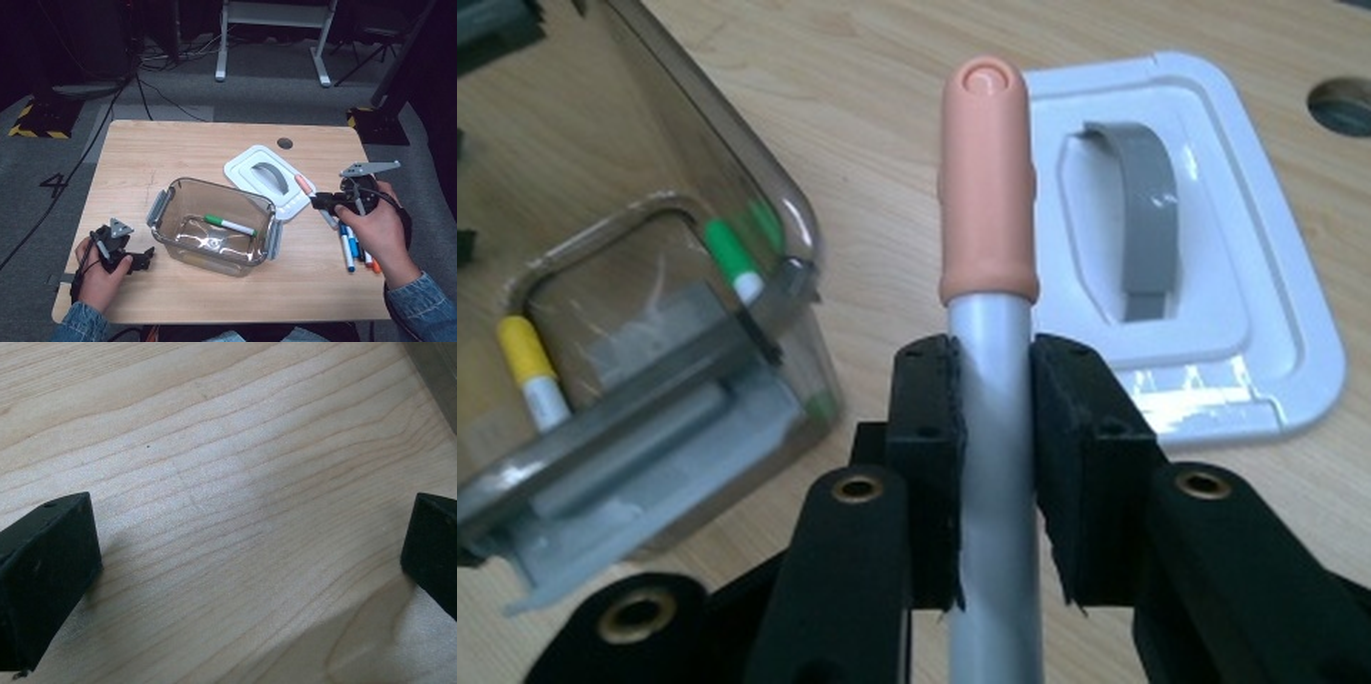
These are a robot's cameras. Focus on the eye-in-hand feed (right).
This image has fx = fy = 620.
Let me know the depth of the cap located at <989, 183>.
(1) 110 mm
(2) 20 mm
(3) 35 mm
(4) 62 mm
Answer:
1
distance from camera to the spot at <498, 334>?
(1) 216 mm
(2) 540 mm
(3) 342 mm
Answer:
3
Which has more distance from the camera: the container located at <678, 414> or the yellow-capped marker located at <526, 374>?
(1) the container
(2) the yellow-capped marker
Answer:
2
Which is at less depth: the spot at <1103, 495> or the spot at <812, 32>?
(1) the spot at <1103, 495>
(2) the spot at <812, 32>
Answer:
1
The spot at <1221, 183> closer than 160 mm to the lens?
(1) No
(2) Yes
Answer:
1
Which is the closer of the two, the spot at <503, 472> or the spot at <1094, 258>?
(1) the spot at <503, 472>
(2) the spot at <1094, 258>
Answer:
1
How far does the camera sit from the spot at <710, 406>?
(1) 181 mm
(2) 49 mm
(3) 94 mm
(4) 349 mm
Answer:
1
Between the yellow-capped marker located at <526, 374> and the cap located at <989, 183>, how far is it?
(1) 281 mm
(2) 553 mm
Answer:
1
